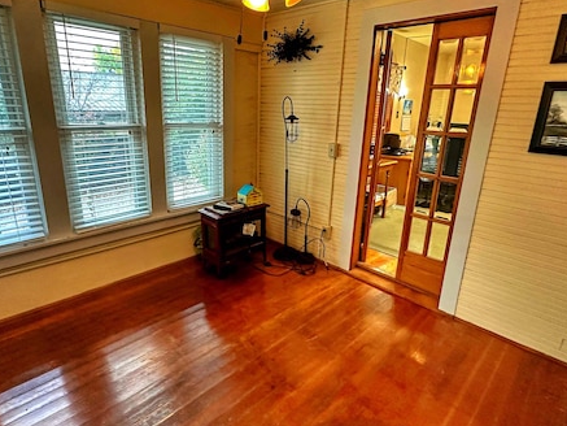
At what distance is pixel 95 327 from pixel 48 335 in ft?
0.92

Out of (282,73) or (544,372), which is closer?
(544,372)

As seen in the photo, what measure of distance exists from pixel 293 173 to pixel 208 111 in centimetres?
109

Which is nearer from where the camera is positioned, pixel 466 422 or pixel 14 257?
pixel 466 422

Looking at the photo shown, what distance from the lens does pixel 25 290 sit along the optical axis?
2.45m

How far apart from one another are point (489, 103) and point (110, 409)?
9.52 feet

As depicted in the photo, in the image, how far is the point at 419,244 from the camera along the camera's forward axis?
2.85 metres

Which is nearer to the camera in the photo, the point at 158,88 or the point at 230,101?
the point at 158,88

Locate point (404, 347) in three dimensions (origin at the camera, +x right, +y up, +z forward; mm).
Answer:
(832, -923, 2295)

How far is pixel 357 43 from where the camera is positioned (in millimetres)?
2773

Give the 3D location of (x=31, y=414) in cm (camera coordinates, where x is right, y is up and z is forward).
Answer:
(-129, -103, 170)

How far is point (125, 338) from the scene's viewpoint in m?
2.27

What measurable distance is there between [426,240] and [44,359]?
286cm

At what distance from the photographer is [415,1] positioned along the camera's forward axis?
2.39 metres

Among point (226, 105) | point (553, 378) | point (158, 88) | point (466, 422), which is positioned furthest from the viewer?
point (226, 105)

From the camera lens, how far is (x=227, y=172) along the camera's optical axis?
3558 millimetres

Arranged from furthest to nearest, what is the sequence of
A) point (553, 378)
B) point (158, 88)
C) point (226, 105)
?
point (226, 105), point (158, 88), point (553, 378)

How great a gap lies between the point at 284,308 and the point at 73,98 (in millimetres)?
2282

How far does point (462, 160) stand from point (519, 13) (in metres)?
0.95

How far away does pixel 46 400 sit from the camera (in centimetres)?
178

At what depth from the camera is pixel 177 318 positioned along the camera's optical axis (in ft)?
8.18

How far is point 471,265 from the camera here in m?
2.46

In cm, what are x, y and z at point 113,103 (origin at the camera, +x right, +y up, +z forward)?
(-138, 89, 263)
